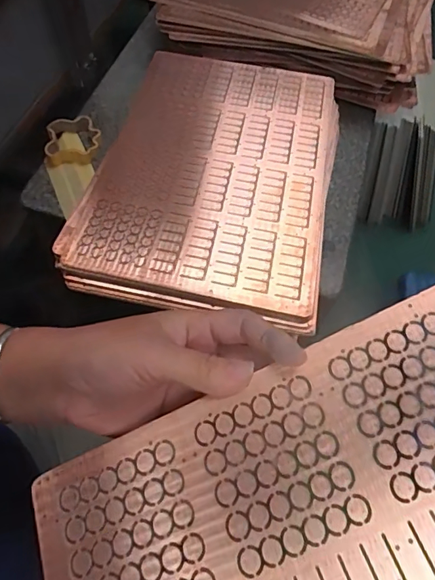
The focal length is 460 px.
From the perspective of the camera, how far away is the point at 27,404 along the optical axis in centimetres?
28.8

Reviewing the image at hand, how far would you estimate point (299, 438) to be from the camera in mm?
257

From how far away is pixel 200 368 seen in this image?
265 millimetres

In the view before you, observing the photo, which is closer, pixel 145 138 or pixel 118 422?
pixel 118 422

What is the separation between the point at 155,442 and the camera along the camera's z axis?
0.889ft

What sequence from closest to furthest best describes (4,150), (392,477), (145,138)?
(392,477)
(145,138)
(4,150)

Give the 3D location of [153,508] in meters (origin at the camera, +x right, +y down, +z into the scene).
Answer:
(-0.033, 0.107, 0.262)

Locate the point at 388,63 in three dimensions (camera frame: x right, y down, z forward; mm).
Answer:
(232, -306, 575)

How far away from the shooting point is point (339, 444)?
0.252m

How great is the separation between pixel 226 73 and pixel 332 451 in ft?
1.553

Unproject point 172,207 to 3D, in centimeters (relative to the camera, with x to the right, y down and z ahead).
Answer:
(-4.8, -8.9, 47.4)

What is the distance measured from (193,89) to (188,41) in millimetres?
105

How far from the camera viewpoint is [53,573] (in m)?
0.262

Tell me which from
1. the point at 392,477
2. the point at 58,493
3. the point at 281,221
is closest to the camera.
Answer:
the point at 392,477

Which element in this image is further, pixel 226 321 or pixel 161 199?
pixel 161 199

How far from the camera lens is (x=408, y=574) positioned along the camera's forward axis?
232 millimetres

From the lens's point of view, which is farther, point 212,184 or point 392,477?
point 212,184

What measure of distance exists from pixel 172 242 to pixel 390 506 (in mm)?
292

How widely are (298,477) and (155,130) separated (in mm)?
414

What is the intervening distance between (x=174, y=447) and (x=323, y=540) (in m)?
0.083

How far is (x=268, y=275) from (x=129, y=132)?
0.861 feet

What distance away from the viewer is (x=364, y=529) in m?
0.240

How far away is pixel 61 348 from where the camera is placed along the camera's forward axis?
0.916ft
